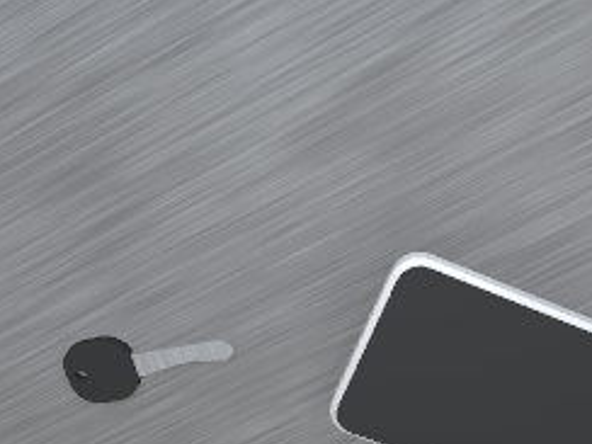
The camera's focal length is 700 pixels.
Question: depth from camera for point (x=525, y=52)
[millimeters] A rough figure will do.
Answer: Somewhere near 191 mm.

Question: For this image, determine the depth of the phone seen at (x=547, y=401). [millimeters] A rough figure will do.
Answer: Looks like 216 mm.

Question: how far apart the key seen at (x=127, y=365) and the phone seen at (x=547, y=401)
[millimeters] A rough figure will do.
Answer: The distance is about 137 mm.

